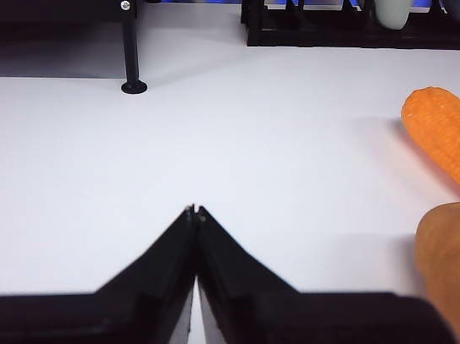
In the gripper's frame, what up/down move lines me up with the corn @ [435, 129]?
2.8 cm down
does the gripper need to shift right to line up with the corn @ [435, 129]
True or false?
true
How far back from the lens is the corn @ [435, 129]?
31.0 cm
